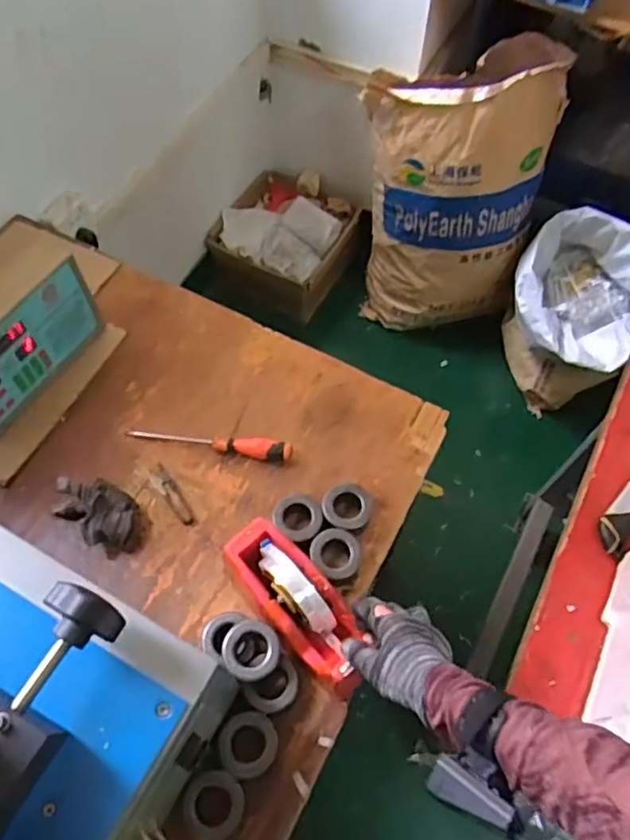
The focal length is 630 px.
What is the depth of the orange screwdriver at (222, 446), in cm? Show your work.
Edges: (126, 433), (291, 453)
Actual span across the view ≈ 22.2 cm
Span in pixels = sqrt((291 - 126)^2 + (453 - 433)^2) = 166 px
Distance from the camera = focal length * actual span / span in pixels = 630 * 22.2 / 166 = 84.3 cm
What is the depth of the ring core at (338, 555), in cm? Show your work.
Edges: (335, 528), (335, 583)
Actual span across the view ≈ 6.7 cm
Span in pixels = 583 - 528 = 55 px
Distance from the camera = focal length * actual span / span in pixels = 630 * 6.7 / 55 = 76.7 cm
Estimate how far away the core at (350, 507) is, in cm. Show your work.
Edges: (321, 507), (372, 507)
Actual span across the view ≈ 6.5 cm
Span in pixels = 372 - 321 = 51 px
Distance from the camera = focal length * actual span / span in pixels = 630 * 6.5 / 51 = 80.3 cm
